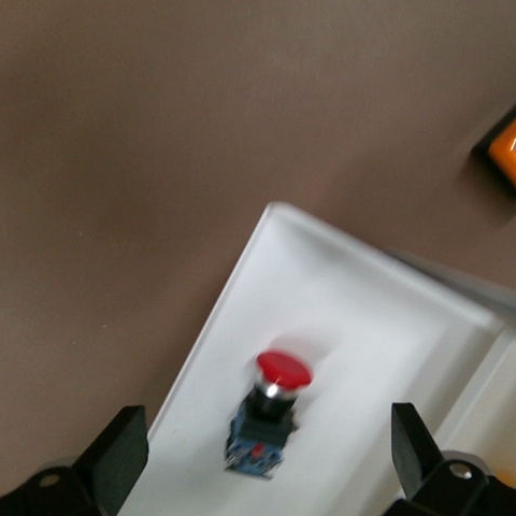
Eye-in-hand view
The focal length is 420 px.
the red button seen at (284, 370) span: 38 mm
